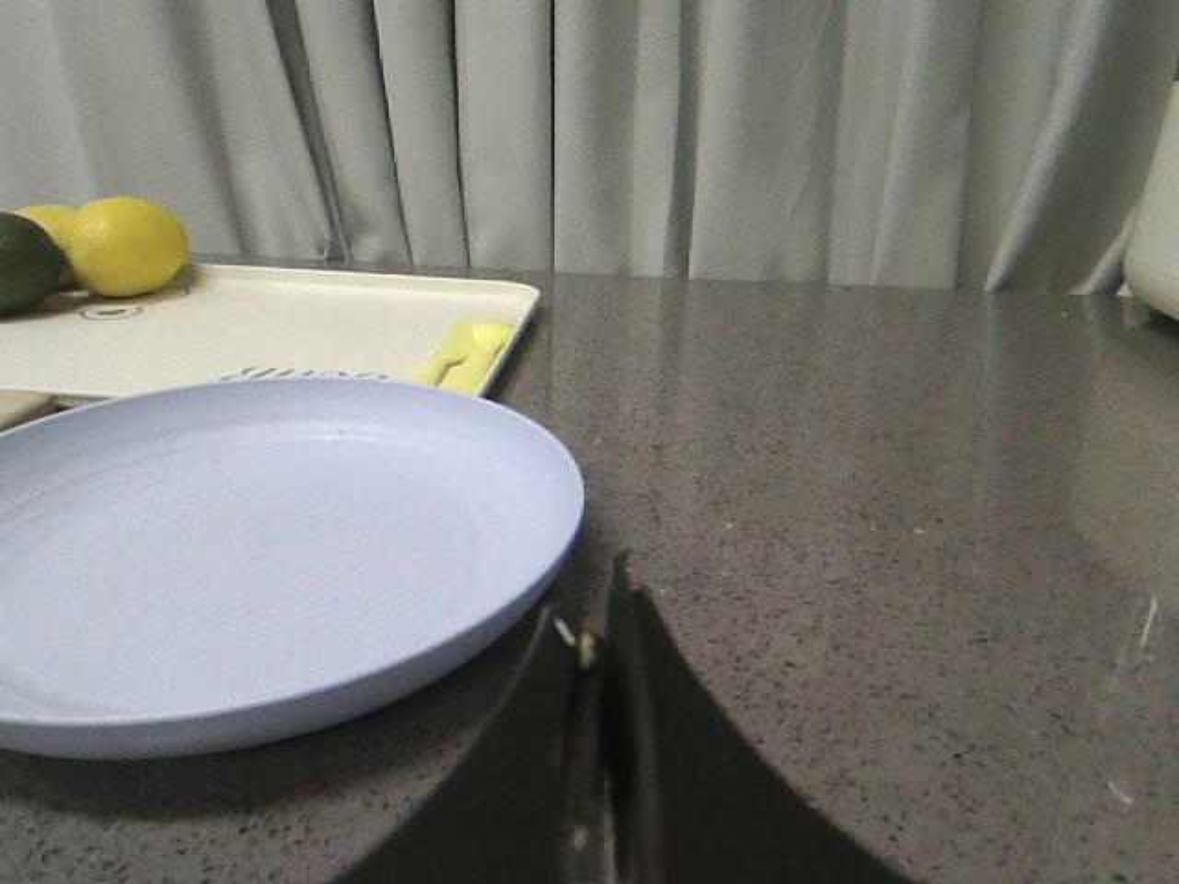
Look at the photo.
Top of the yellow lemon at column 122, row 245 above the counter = 2.5 inches
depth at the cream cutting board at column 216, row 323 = 22.7 inches
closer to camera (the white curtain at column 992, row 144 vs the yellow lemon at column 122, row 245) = The yellow lemon
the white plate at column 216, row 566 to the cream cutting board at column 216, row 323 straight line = 11.8 inches
